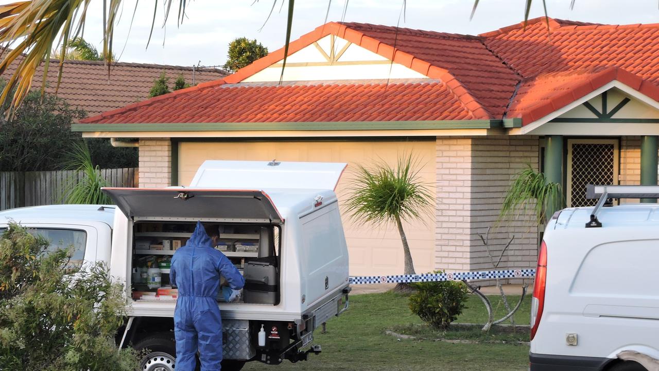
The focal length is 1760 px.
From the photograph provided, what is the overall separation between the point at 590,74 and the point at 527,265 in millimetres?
3702

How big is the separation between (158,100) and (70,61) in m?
18.7

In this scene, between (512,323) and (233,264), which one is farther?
(512,323)

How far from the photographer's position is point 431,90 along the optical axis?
31547 millimetres

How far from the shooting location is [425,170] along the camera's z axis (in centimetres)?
3055

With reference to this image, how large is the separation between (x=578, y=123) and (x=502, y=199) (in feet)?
7.87

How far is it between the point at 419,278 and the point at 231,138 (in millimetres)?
11641

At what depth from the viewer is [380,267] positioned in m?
31.4

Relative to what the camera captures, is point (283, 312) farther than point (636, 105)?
No

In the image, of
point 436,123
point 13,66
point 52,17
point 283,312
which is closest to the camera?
point 52,17

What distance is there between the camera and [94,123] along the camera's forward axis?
111 feet

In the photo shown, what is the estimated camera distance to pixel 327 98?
33.1m

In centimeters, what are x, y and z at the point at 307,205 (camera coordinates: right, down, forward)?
(-19, 17, 1516)

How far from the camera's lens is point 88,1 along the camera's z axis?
5.27 meters

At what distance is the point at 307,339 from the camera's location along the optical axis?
1528cm

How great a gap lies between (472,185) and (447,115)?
1398 millimetres

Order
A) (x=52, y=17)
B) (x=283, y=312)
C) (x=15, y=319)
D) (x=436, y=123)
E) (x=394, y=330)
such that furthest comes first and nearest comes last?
(x=436, y=123)
(x=394, y=330)
(x=283, y=312)
(x=15, y=319)
(x=52, y=17)

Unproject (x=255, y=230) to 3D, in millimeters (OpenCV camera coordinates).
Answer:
(-691, 414, 16391)

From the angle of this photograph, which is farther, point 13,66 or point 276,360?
point 13,66

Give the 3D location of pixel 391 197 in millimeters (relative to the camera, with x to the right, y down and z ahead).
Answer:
(933, 174, 26547)

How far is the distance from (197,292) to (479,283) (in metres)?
16.2

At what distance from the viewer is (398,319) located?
24.4 metres

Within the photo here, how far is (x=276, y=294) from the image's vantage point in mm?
14891
